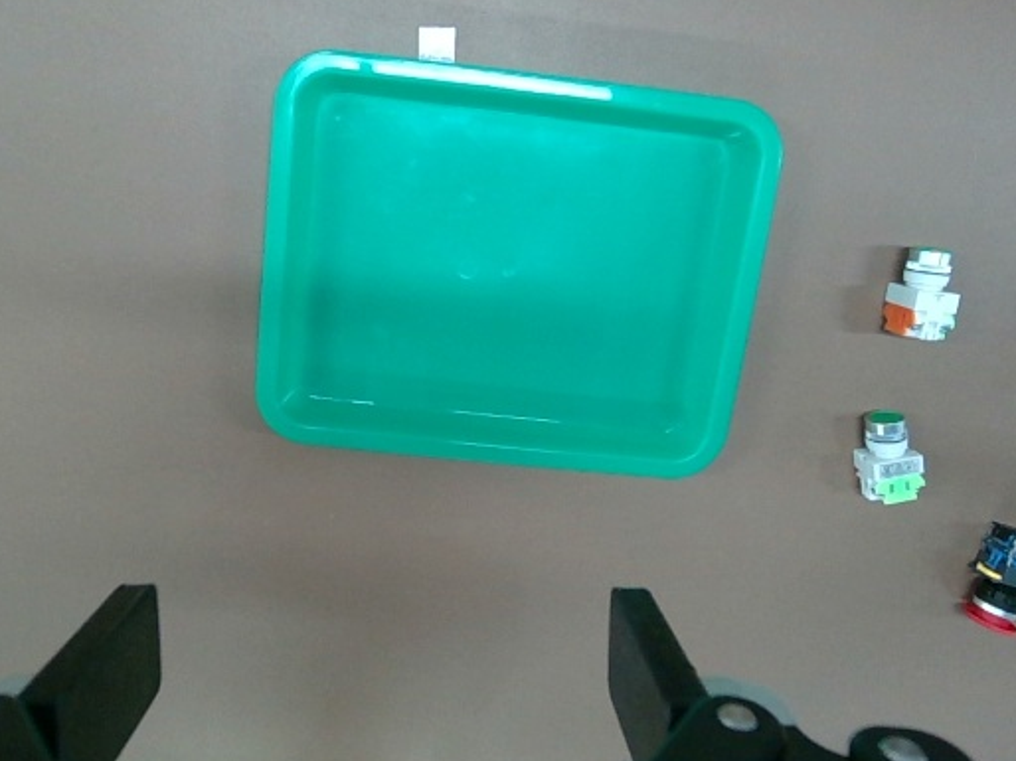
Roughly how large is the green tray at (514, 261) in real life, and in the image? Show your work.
Actual size ≈ 32.9 cm
Edge pixels: (265, 241), (754, 292)
Size in the image = √((754 − 265)² + (292 − 241)²) = 492 px
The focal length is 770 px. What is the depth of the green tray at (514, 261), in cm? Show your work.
Depth = focal length × actual size / size in the image = 770 × 32.9 / 492 = 51.5 cm
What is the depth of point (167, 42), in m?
0.50
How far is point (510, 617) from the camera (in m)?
0.60
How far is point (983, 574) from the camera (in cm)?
58.8
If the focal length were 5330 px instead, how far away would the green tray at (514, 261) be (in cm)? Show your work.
Depth = focal length × actual size / size in the image = 5330 × 32.9 / 492 = 356.4 cm
